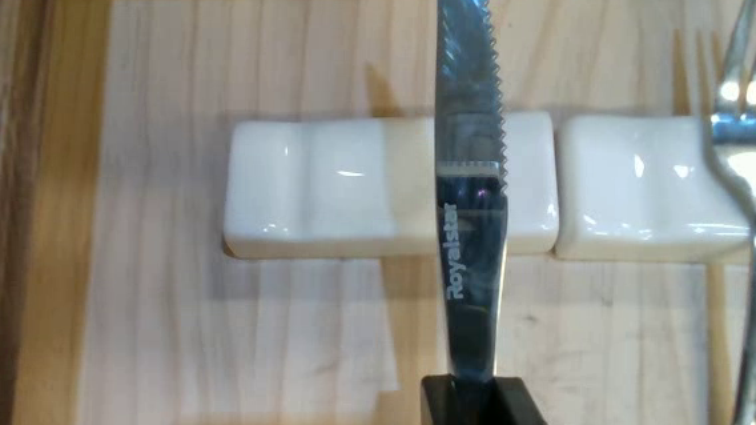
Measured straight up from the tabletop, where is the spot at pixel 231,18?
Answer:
0 millimeters.
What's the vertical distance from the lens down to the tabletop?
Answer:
265 millimeters.
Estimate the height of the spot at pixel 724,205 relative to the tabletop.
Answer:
19 millimeters.
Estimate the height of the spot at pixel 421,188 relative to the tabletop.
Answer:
19 millimeters.
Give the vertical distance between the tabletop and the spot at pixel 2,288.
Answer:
105 millimeters.
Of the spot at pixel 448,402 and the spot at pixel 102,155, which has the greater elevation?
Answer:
The spot at pixel 448,402.
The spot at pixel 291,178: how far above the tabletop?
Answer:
19 millimeters.
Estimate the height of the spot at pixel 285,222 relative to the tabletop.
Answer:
19 millimeters.
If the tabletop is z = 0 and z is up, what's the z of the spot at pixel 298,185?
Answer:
19 millimeters.
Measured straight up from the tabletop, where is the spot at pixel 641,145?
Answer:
17 millimeters.
